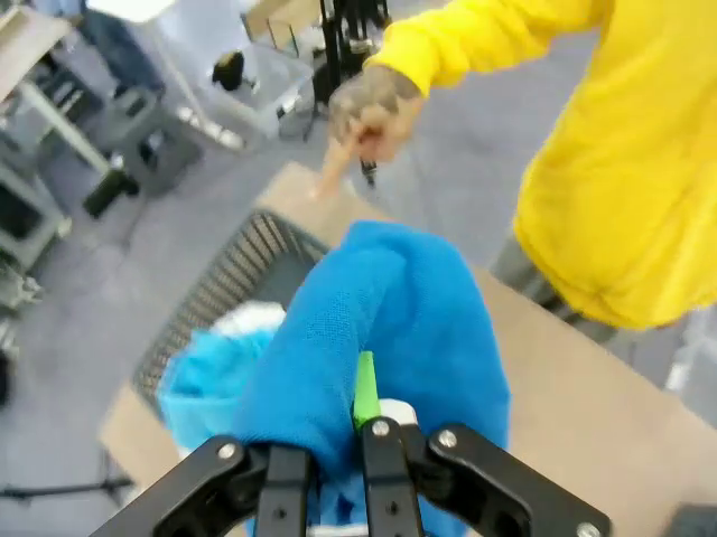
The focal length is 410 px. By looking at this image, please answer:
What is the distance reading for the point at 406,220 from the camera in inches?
63.59

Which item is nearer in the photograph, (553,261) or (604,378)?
(604,378)

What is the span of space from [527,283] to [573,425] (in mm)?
357

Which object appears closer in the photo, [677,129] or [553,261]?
[677,129]

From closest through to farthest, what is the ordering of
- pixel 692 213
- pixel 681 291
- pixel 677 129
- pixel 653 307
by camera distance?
pixel 677 129 < pixel 692 213 < pixel 681 291 < pixel 653 307

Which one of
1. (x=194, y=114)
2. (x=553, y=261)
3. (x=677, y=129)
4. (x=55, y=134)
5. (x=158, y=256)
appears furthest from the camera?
(x=55, y=134)

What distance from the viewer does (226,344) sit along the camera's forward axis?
41.0 centimetres

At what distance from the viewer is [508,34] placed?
0.412 m

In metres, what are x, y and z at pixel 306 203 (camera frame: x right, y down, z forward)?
(-0.086, -0.128, 0.667)

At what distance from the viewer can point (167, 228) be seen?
173.4cm

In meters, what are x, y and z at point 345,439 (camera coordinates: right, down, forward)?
(-0.003, 0.043, 0.104)

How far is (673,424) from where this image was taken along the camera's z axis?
1.578 ft

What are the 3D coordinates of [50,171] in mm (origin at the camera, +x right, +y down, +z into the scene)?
(-1947, -688, 2004)

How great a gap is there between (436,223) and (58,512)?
7.200 ft

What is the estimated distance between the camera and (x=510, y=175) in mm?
1642

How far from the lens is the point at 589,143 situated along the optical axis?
0.457 m

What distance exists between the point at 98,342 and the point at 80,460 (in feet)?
1.843

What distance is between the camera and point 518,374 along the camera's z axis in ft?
1.788

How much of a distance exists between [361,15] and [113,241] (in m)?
1.522

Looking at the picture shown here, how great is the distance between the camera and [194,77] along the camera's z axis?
2133 millimetres

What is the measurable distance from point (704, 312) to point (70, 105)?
365.0 cm

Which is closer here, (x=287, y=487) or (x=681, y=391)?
(x=287, y=487)

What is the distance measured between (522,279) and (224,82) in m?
1.794
